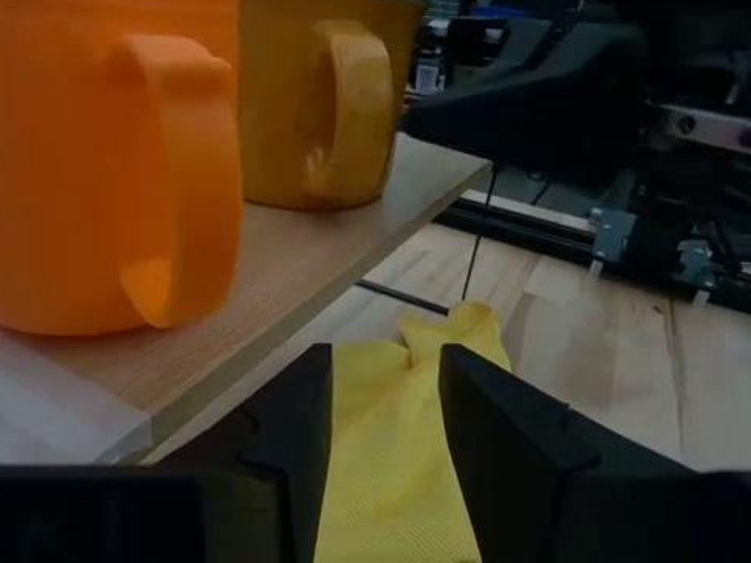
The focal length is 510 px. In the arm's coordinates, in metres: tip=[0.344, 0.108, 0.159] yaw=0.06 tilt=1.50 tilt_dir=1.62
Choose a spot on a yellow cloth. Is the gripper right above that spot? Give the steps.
Yellow cloth: at (394, 510)
Where the gripper would land: (380, 454)
Error right in the picture ≈ 0.028 m
Error up in the picture ≈ 0.087 m (as if seen from straight overhead; perspective puts the point's pixel below the landing spot)
Picture right, in the arm's axes = (cos(yaw), sin(yaw)) = (cos(0.06), sin(0.06)) = (0.998, 0.060)
Picture up, in the arm's axes = (-sin(yaw), cos(yaw)) = (-0.060, 0.998)
Move = error right × picture right + error up × picture up = 0.028 × (0.998, 0.060) + 0.087 × (-0.060, 0.998) = (0.023, 0.089) m
Target = tip + move = (0.344, 0.108) + (0.023, 0.089) = (0.367, 0.197) m
Length of the move = √(0.023² + 0.089²) = 0.092 m
Lined up (within 0.02 m)? 0.092 ≥ 0.02, so no
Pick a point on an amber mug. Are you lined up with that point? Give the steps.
Amber mug: at (326, 41)
Where the gripper would land: (380, 454)
Error right in the picture ≈ -0.029 m
Error up in the picture ≈ 0.136 m
Picture right, in the arm's axes = (cos(yaw), sin(yaw)) = (cos(0.06), sin(0.06)) = (0.998, 0.060)
Picture up, in the arm's axes = (-sin(yaw), cos(yaw)) = (-0.060, 0.998)
Move = error right × picture right + error up × picture up = -0.029 × (0.998, 0.060) + 0.136 × (-0.060, 0.998) = (-0.037, 0.134) m
Target = tip + move = (0.344, 0.108) + (-0.037, 0.134) = (0.307, 0.242) m
Length of the move = √((-0.037)² + 0.134²) = 0.139 m
Lined up (within 0.02 m)? 0.139 ≥ 0.02, so no
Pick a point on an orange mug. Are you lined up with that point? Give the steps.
Orange mug: at (56, 95)
Where the gripper would land: (380, 454)
Error right in the picture ≈ -0.077 m
Error up in the picture ≈ 0.018 m
Picture right, in the arm's axes = (cos(yaw), sin(yaw)) = (cos(0.06), sin(0.06)) = (0.998, 0.060)
Picture up, in the arm's axes = (-sin(yaw), cos(yaw)) = (-0.060, 0.998)
Move = error right × picture right + error up × picture up = -0.077 × (0.998, 0.060) + 0.018 × (-0.060, 0.998) = (-0.078, 0.013) m
Target = tip + move = (0.344, 0.108) + (-0.078, 0.013) = (0.266, 0.121) m
Length of the move = √((-0.078)² + 0.013²) = 0.079 m
Lined up (within 0.02 m)? 0.079 ≥ 0.02, so no
